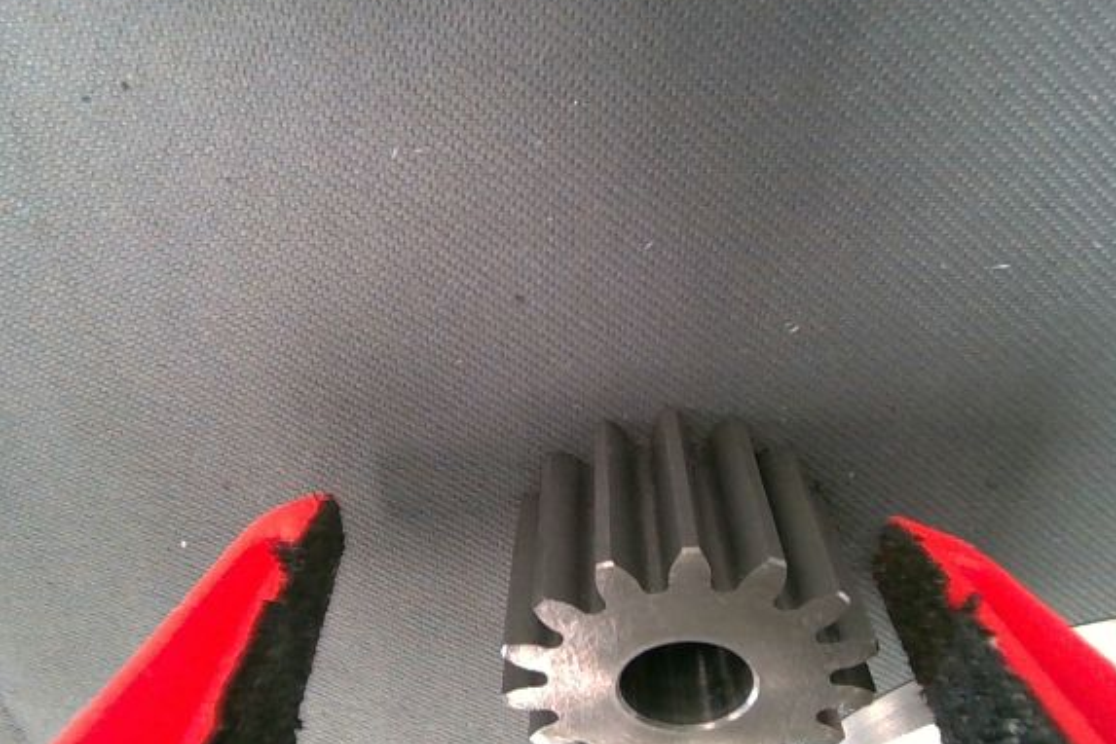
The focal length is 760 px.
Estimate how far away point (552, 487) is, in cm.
9.2
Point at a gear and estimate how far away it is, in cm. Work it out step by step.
Pixel: (690, 635)
Endpoints: (513, 583), (867, 625)
Span in the image = √((867 - 513)² + (625 - 583)²) = 356 px
Real span ≈ 3.8 cm
Depth = focal length · real span / span in the image = 760 · 3.8 / 356 = 8.1 cm
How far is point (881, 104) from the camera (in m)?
0.07
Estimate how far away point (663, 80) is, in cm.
7.5
